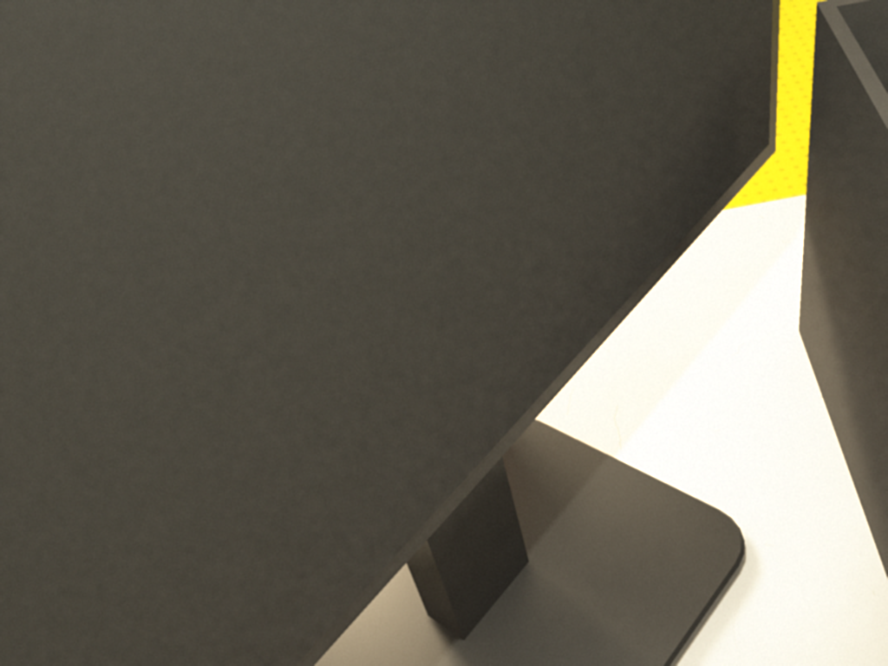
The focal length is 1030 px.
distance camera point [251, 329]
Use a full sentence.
The photo places point [251, 329] at a depth of 315 millimetres.
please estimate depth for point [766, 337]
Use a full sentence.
The estimated depth of point [766, 337] from the camera is 635 millimetres.
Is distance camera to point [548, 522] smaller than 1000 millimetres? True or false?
True
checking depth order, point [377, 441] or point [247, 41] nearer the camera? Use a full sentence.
When point [377, 441] and point [247, 41] are compared by distance to the camera, the closer is point [247, 41].
